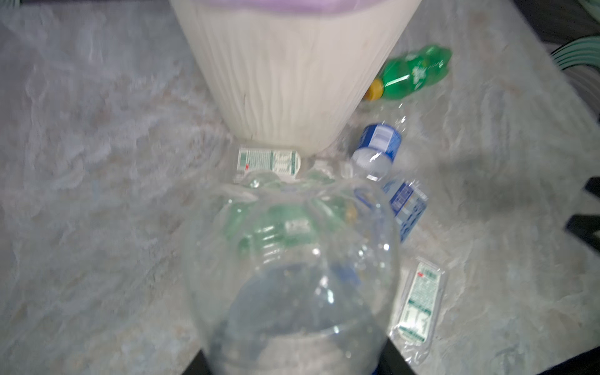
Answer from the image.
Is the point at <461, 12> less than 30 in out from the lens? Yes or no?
yes
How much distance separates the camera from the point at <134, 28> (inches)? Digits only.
14.8
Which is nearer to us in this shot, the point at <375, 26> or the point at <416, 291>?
point at <375, 26>
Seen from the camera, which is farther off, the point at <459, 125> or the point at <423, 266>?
point at <459, 125>
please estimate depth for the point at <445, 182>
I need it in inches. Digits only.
13.5
